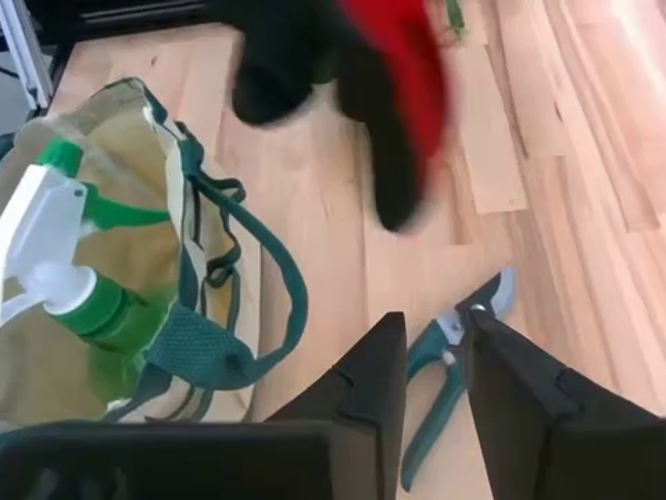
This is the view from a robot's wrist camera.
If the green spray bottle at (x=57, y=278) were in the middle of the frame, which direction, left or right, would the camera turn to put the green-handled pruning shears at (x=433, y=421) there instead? Right
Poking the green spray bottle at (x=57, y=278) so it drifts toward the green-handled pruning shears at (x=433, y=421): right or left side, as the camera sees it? Left
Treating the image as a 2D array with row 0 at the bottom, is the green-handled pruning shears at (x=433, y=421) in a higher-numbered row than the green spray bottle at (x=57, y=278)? No
